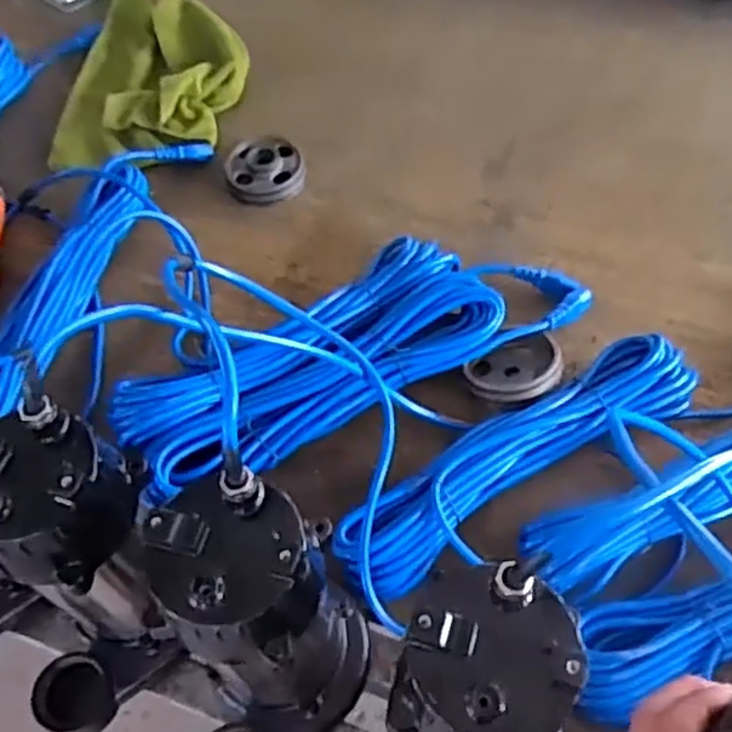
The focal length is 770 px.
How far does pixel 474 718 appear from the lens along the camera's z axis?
1.167 ft

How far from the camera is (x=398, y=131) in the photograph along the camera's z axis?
3.113 feet

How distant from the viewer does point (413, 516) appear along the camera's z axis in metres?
0.61

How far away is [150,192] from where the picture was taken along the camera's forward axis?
0.86 meters

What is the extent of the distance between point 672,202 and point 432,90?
329mm

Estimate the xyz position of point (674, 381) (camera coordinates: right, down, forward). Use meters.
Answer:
(0.273, 0.013, 0.680)

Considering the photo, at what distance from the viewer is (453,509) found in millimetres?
619

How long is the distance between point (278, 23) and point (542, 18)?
15.15 inches

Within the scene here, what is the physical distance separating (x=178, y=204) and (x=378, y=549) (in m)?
0.48

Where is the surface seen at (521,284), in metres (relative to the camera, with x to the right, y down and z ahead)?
(0.157, -0.082, 0.777)

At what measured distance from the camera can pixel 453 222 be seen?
0.86 m

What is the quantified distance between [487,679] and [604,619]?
0.25m

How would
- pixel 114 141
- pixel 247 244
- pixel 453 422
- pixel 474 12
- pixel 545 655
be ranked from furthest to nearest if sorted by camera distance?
1. pixel 474 12
2. pixel 114 141
3. pixel 247 244
4. pixel 453 422
5. pixel 545 655

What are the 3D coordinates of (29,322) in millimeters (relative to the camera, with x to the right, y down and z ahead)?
(-325, -41, 759)

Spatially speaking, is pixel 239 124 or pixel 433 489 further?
pixel 239 124

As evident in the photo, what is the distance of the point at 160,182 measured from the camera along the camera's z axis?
0.90m

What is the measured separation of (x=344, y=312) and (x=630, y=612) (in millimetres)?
353

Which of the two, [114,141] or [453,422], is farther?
[114,141]

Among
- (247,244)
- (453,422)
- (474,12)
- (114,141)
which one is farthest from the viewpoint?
(474,12)

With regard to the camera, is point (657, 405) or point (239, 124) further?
point (239, 124)

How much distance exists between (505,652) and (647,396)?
14.52 inches

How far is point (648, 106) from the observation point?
895mm

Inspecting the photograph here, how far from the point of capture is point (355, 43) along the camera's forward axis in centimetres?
108.1
